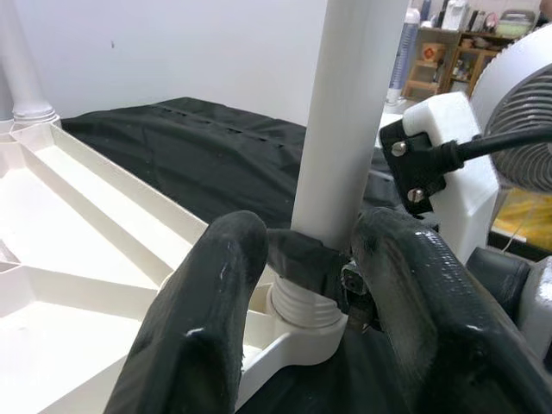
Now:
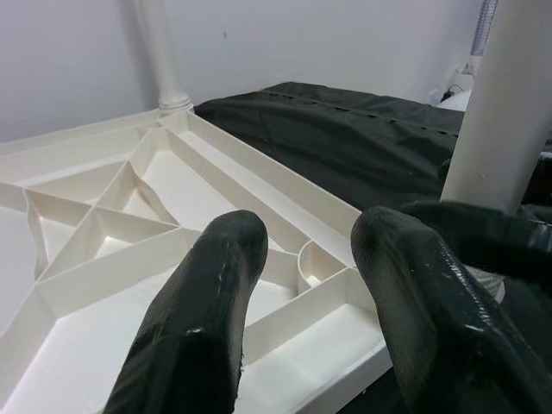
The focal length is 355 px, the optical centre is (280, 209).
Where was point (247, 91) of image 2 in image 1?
[137, 105]
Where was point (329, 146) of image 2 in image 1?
[212, 169]
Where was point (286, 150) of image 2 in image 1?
[166, 173]
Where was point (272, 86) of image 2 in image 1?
[166, 101]
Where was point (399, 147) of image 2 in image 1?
[283, 173]
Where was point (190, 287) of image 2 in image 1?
on the gripper
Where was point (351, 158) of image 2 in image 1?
[233, 183]
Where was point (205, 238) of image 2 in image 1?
on the gripper
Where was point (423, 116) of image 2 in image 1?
hidden
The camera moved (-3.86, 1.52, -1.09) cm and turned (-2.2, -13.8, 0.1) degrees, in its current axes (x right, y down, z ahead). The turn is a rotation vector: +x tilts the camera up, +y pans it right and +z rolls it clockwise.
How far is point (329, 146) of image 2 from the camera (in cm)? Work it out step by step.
Same point in image 1: (212, 169)
Lens distortion: small
Without the rotation = (212, 169) rotated by (2.2, 13.8, -0.1) degrees = (298, 156)
Shift in x = 298 − 329 = -31 px
Pixels from centre = 298 − 280 = 18 px
Depth = (focal length × move right − pixels from centre × move ahead) / shift = (355 × (-3.86) − 18 × (-1.09)) / (-31) = (-1370.3 − (-19.62)) / (-31) = -1350.68 / (-31) = 43.6 cm
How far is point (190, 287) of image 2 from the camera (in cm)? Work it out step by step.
Same point in image 1: it moves with the camera, so can't triangulate
Depth ≈ 6.4 cm
